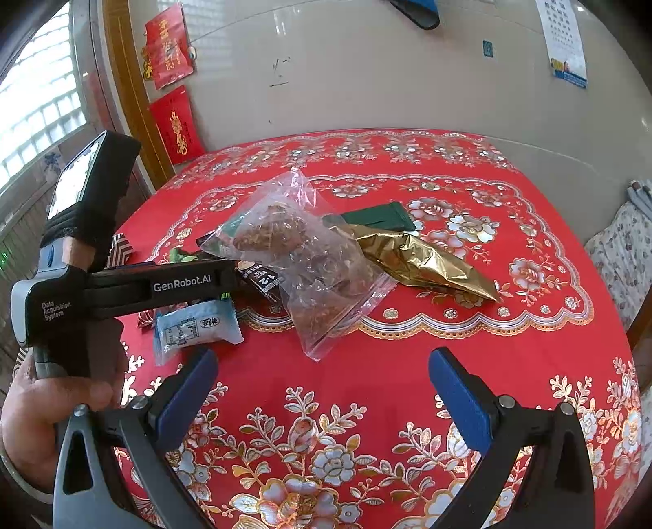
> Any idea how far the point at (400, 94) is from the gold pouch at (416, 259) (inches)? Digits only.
21.4
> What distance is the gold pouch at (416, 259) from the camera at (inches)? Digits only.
7.8
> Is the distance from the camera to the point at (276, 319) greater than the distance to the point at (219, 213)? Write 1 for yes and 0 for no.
0
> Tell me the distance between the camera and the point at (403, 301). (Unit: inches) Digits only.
7.9
